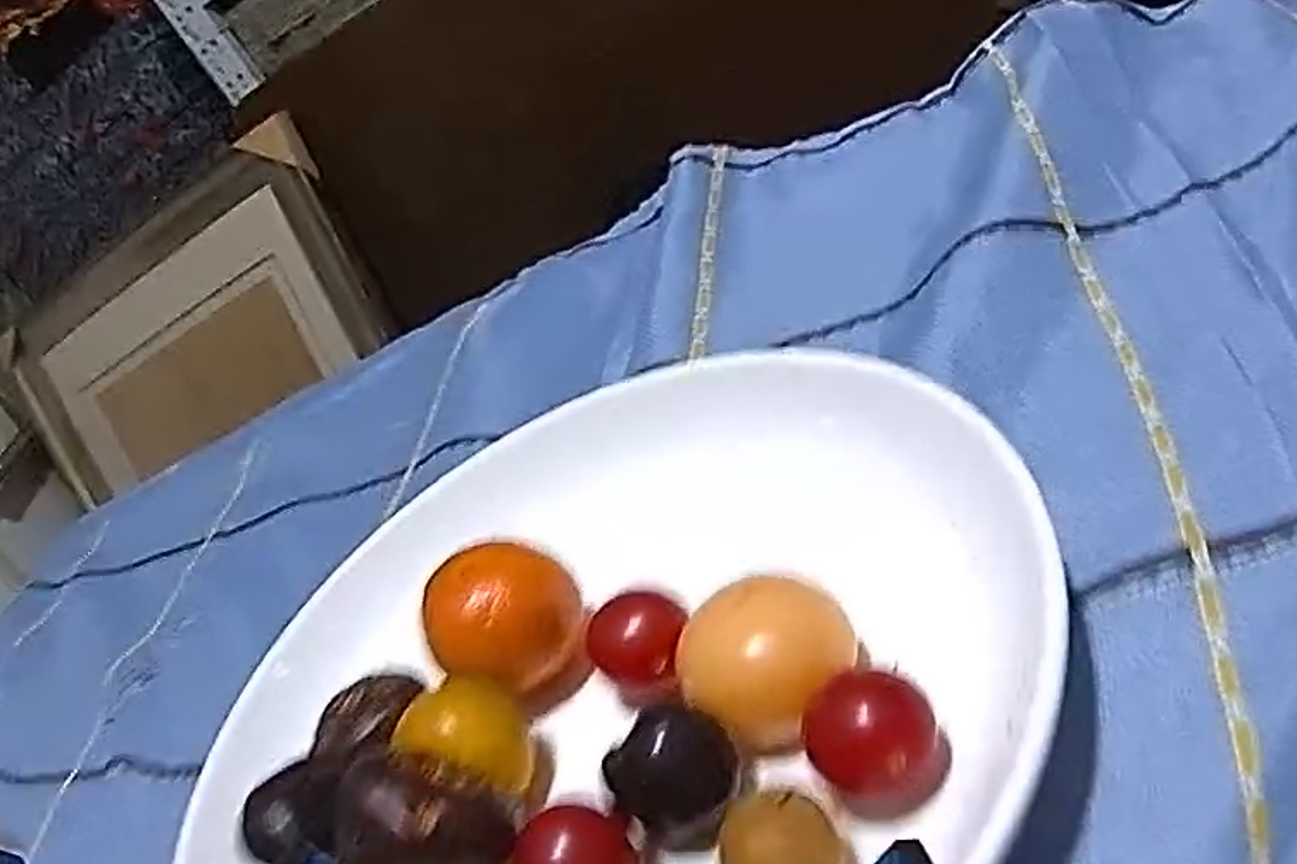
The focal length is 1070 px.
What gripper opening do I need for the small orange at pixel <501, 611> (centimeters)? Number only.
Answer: 4.5
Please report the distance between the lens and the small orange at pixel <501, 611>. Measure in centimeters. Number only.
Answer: 28.2
